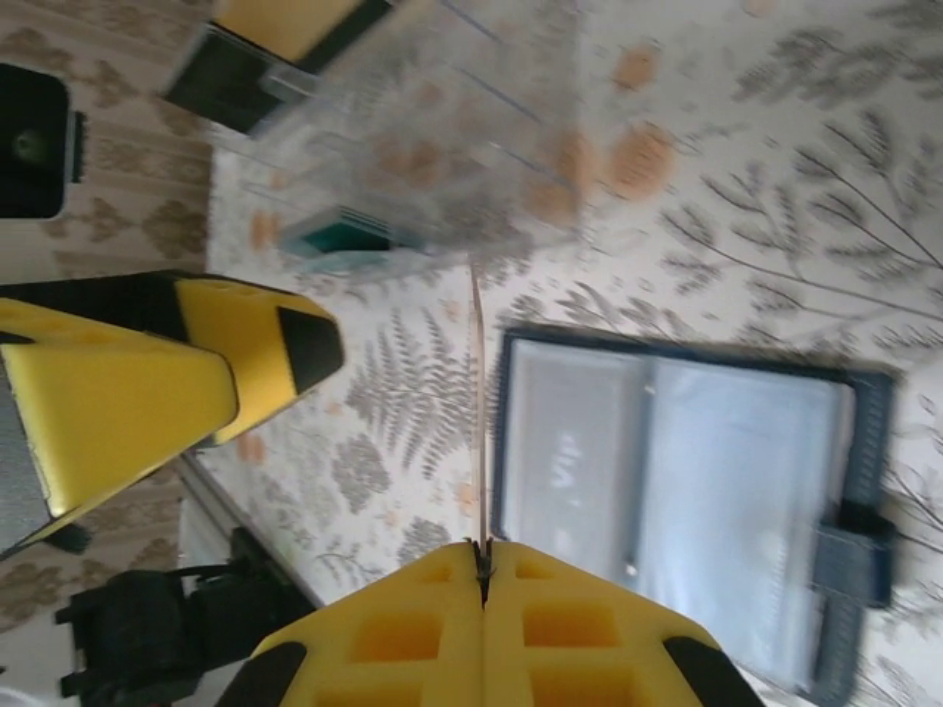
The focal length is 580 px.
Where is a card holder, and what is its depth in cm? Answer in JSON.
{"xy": [643, 433], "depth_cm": 21.4}
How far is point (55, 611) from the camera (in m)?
0.388
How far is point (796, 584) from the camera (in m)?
0.176
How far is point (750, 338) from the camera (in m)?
0.194
